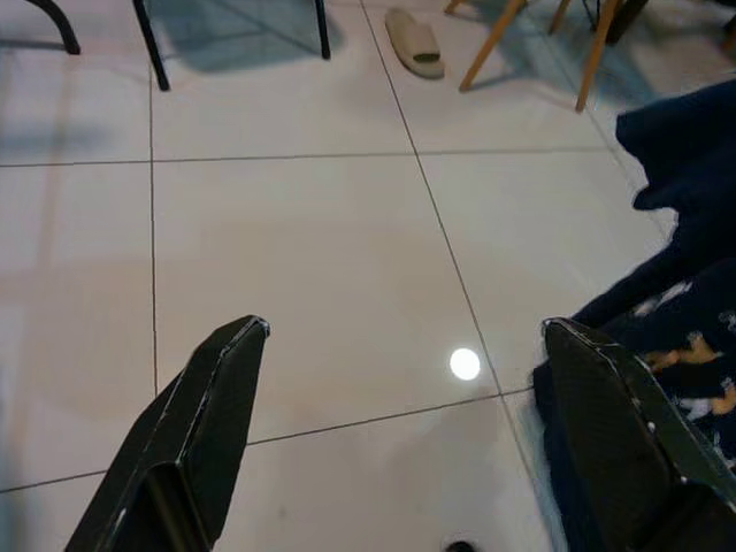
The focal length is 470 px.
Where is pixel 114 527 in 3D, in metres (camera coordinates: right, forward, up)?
(-0.034, 0.062, -0.033)

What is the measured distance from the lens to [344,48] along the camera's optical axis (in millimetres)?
1102

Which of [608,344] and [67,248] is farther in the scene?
[67,248]

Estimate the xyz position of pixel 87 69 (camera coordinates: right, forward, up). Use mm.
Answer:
(-551, 911, 400)

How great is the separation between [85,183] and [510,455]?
849 mm

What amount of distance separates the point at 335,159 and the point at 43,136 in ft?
1.705

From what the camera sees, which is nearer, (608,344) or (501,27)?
(608,344)

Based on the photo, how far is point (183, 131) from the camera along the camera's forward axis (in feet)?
2.906

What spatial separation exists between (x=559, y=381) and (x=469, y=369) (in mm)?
732

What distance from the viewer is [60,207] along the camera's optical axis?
785mm

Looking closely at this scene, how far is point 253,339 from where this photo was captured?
98 mm

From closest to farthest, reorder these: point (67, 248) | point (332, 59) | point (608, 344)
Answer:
point (608, 344), point (67, 248), point (332, 59)

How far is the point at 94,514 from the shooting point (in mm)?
64

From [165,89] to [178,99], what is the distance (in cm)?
3.7

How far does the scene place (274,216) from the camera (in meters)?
0.842

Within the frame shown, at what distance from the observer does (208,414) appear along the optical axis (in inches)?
3.05

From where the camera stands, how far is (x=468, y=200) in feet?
3.151

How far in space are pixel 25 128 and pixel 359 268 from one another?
639 millimetres

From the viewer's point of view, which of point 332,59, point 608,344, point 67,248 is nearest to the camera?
point 608,344

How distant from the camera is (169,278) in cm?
76.6

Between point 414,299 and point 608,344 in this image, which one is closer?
point 608,344

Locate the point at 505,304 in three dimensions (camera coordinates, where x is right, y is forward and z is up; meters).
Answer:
(0.249, 0.866, -0.055)

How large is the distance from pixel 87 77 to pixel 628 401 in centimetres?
109.0
